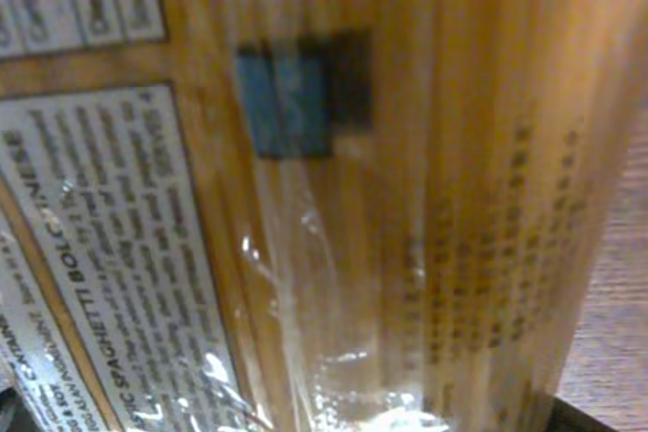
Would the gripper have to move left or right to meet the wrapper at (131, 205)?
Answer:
left
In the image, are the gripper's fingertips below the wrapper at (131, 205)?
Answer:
yes
